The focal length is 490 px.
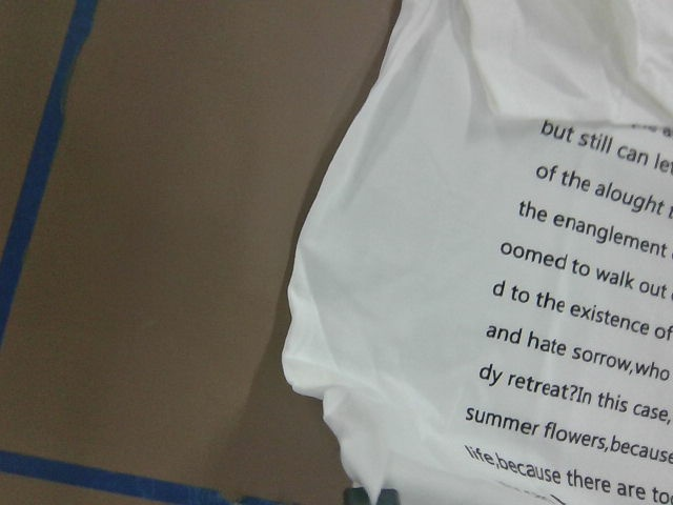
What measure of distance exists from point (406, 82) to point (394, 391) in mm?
161

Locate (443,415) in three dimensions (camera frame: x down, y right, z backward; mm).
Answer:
(84, 56, -257)

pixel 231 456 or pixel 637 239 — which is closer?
pixel 231 456

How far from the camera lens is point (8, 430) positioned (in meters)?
0.22

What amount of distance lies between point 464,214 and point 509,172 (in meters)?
0.03

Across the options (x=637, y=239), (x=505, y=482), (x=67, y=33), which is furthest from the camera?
(x=637, y=239)

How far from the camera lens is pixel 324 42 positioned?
0.25m

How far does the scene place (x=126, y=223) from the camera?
9.19 inches

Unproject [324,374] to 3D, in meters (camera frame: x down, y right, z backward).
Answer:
(0.060, -0.006, -0.246)

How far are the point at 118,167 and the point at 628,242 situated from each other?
0.896 feet

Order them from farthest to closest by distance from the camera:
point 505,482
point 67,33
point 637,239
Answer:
1. point 637,239
2. point 505,482
3. point 67,33

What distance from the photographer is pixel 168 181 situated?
0.779 feet

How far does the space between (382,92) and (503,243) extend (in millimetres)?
102

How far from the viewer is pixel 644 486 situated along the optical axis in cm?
27.2

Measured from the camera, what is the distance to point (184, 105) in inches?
9.48

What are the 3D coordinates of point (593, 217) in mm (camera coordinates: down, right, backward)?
(-21, 142, -271)

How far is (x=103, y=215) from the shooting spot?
23.2cm

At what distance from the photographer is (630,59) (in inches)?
10.89

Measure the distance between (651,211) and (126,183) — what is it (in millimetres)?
282

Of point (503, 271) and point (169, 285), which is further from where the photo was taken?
point (503, 271)

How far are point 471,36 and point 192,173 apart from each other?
0.16m

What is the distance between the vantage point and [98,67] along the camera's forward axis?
233 millimetres

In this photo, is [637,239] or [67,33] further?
[637,239]
